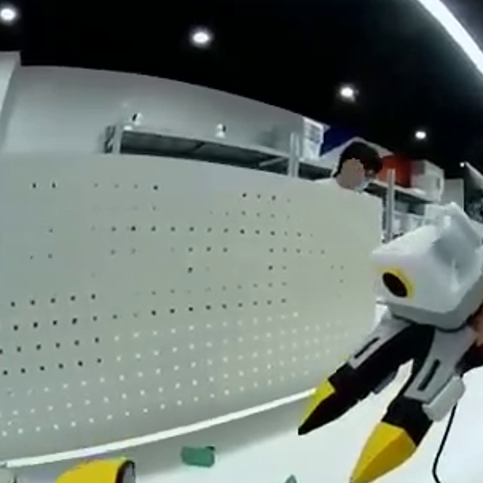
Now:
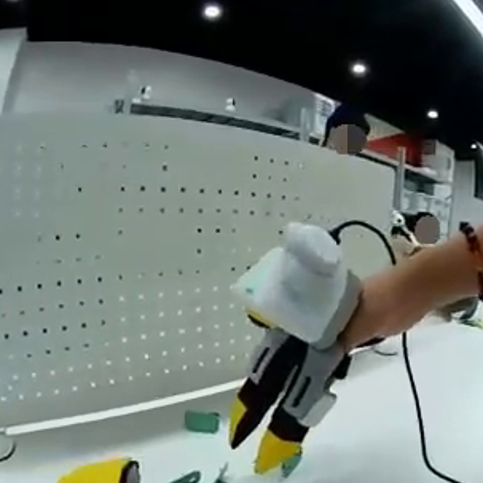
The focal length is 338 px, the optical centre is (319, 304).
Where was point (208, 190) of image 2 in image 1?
[198, 228]
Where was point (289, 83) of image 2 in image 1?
[278, 108]
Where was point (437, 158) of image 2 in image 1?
[426, 178]
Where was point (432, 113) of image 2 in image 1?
[421, 134]
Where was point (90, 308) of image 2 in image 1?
[85, 346]
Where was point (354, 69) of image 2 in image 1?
[342, 93]
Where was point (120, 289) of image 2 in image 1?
[115, 328]
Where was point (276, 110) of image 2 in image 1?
[265, 135]
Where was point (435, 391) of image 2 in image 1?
hidden
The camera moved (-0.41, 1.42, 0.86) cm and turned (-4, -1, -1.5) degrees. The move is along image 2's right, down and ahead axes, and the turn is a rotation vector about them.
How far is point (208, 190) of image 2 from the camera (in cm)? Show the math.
In image 1: (198, 228)
Lens distortion: too large to triangulate
Estimated depth ≈ 39.4 cm
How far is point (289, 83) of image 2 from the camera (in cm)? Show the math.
In image 1: (278, 108)
Lens distortion: too large to triangulate
Estimated depth ≈ 307.9 cm
